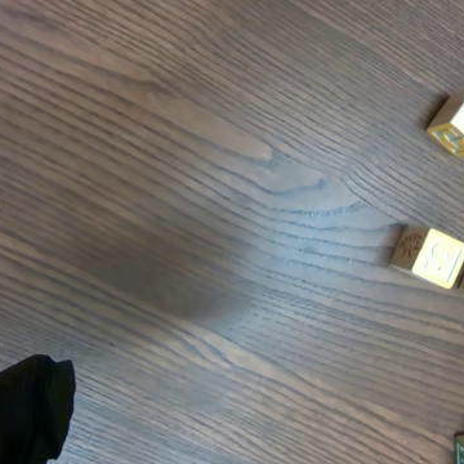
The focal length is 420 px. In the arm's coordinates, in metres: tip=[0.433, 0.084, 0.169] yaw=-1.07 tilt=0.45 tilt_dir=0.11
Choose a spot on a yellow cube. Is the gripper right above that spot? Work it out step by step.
Yellow cube: at (437, 255)
Going straight down, the gripper lands at: (212, 273)
Error right in the image: about 0.138 m
Error up in the image: about 0.013 m
Image right, in the arm's axes = (cos(yaw), sin(yaw)) = (cos(-1.07), sin(-1.07)) = (0.480, -0.877)
Image up, in the arm's axes = (-sin(yaw), cos(yaw)) = (0.877, 0.480)
Move = error right * image right + error up * image up = 0.138 * (0.480, -0.877) + 0.013 * (0.877, 0.480) = (0.078, -0.115) m
New position = tip + move = (0.433, 0.084) + (0.078, -0.115) = (0.511, -0.031) m
Distance to move = sqrt(0.078^2 + (-0.115)^2) = 0.139 m
Lined up (within 0.02 m)? 0.139 >= 0.02, so no
